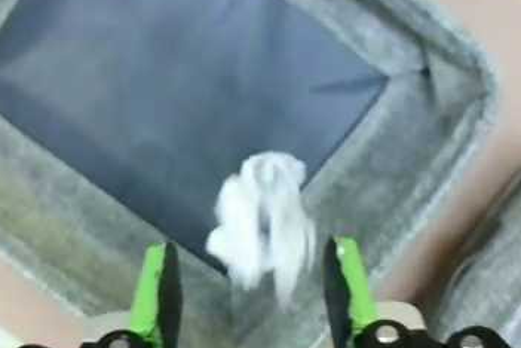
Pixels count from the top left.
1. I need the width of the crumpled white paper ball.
approx. 6.2 cm
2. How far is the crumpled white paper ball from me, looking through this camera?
approx. 29.8 cm
